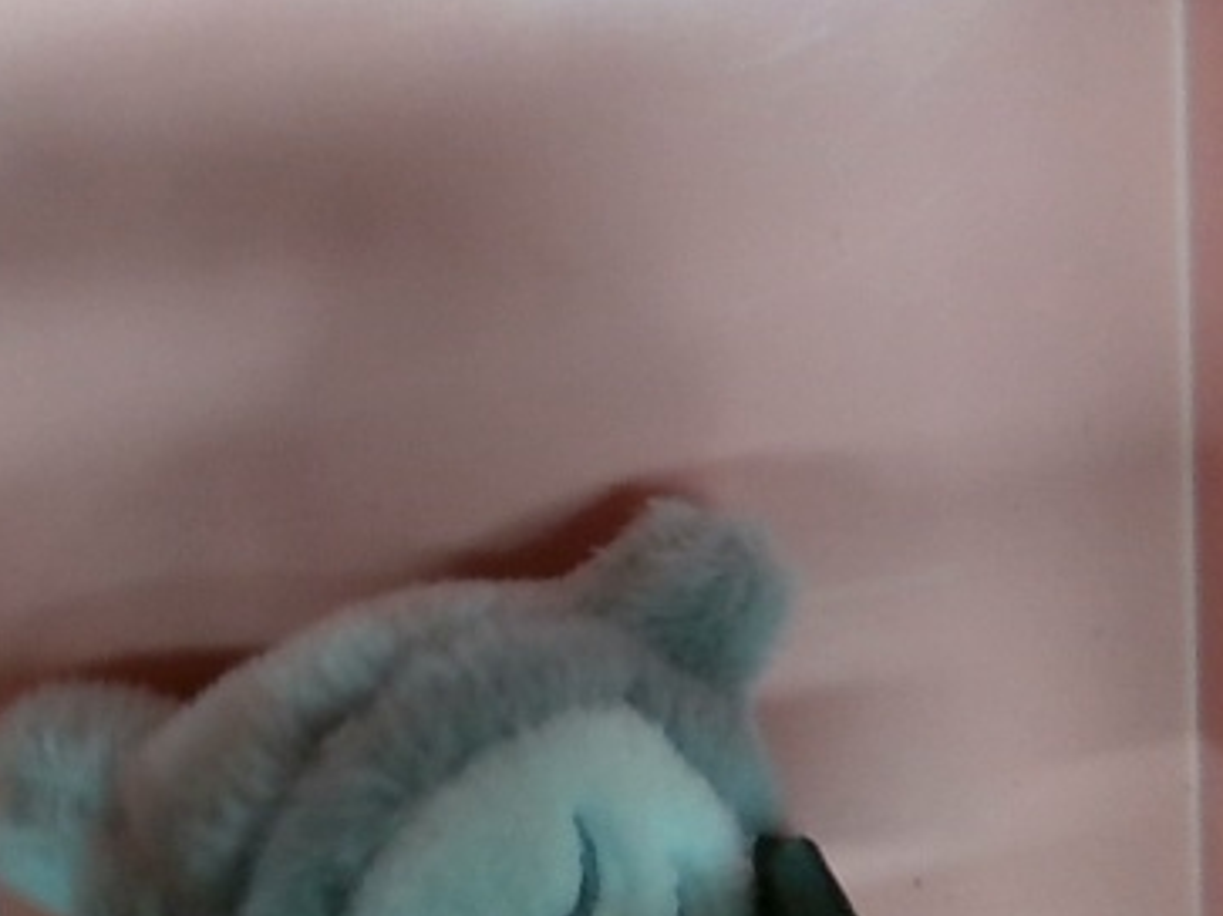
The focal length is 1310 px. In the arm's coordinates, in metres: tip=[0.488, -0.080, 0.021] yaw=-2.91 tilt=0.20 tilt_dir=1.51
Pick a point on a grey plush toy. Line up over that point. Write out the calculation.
Grey plush toy: pixel (446, 910)
Where the gripper would land: (370, 866)
Gap right in the image ~ 0.010 m
Gap up in the image ~ 0.013 m, after correcting for the viewing angle (in raw pixels, the point is below the landing spot)
Image right, in the arm's axes = (cos(yaw), sin(yaw)) = (cos(-2.91), sin(-2.91)) = (-0.973, -0.230)
Image up, in the arm's axes = (-sin(yaw), cos(yaw)) = (0.230, -0.973)
Move = gap right * image right + gap up * image up = 0.010 * (-0.973, -0.230) + 0.013 * (0.230, -0.973) = (-0.007, -0.015) m
Goal = tip + move = (0.488, -0.080) + (-0.007, -0.015) = (0.481, -0.095) m
Length of the move = sqrt((-0.007)**2 + (-0.015)**2) = 0.017 m
Lined up already (within 0.02 m)? 0.017 < 0.02, so yes
